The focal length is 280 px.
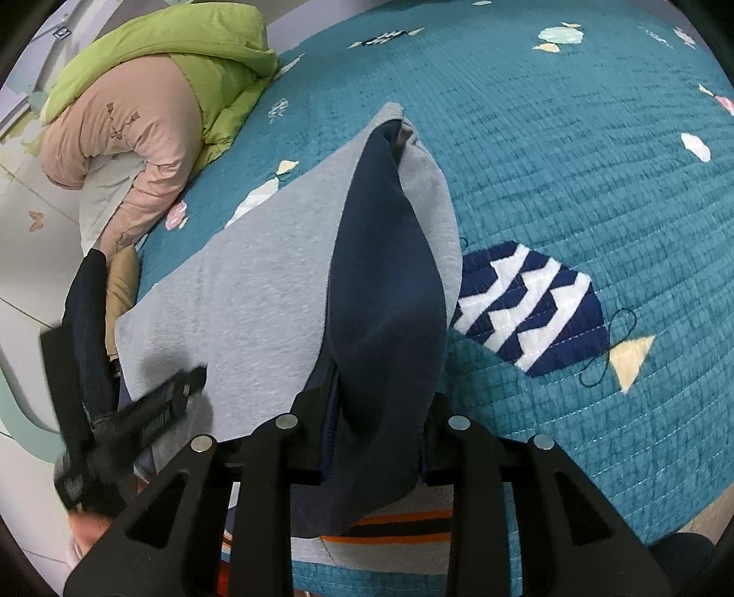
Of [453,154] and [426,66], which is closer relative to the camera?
[453,154]

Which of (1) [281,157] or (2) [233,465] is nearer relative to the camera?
(2) [233,465]

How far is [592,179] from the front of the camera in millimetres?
130

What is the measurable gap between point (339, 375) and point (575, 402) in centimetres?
11.1

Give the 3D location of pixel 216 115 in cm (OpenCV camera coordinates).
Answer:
(-29.7, -36.3, 40.8)

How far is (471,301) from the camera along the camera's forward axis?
143mm

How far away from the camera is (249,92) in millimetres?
464

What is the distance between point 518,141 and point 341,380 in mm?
206

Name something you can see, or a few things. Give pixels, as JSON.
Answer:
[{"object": "orange-striped hem", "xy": [404, 527]}, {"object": "navy sleeve", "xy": [385, 285]}]

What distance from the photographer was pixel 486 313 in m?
0.137

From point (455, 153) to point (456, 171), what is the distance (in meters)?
0.023

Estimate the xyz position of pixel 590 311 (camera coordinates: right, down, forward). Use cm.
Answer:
(11.4, 0.6, 11.1)

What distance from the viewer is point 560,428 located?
0.326 ft

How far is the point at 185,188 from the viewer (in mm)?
469

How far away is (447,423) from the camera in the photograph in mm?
76

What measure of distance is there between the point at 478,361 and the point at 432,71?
13.39 inches

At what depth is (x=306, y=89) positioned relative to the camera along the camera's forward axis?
38.8 cm

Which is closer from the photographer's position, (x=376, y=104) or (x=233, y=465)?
(x=233, y=465)
